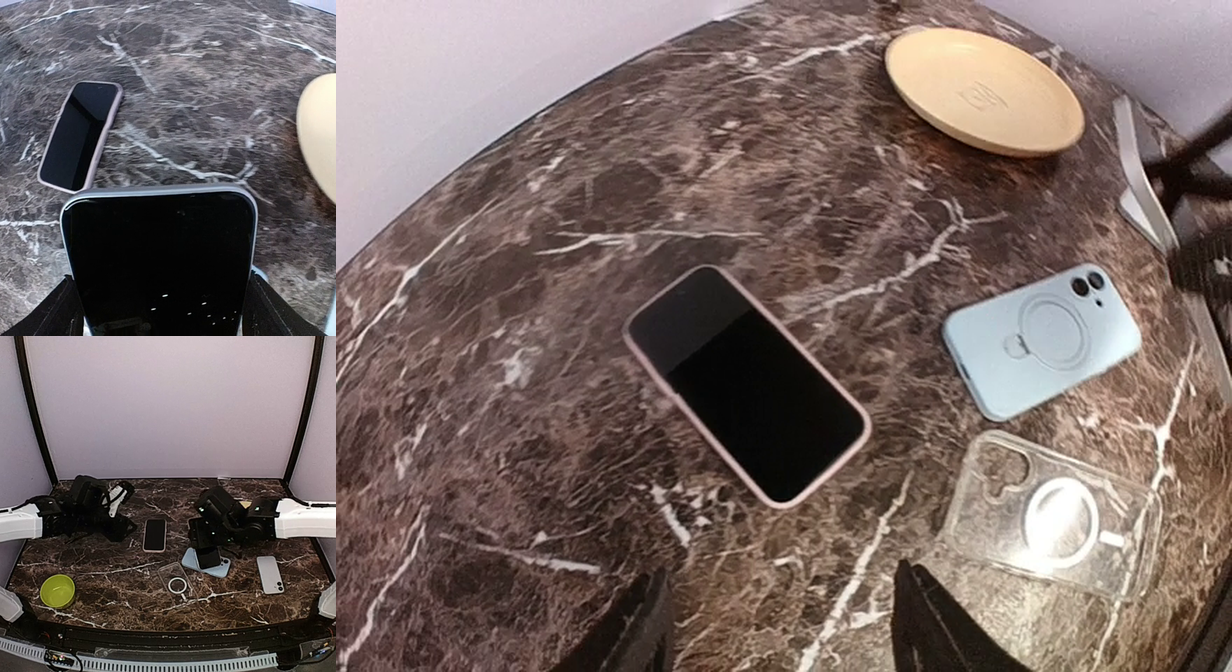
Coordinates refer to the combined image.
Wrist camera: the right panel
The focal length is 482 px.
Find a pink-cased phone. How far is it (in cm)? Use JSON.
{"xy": [747, 380], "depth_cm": 27.1}
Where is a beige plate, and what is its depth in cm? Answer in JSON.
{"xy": [983, 90], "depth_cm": 40.4}
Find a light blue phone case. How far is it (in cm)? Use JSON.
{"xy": [1044, 339], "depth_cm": 27.9}
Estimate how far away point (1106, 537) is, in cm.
23.2
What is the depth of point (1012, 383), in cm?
26.7
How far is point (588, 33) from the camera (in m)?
0.409
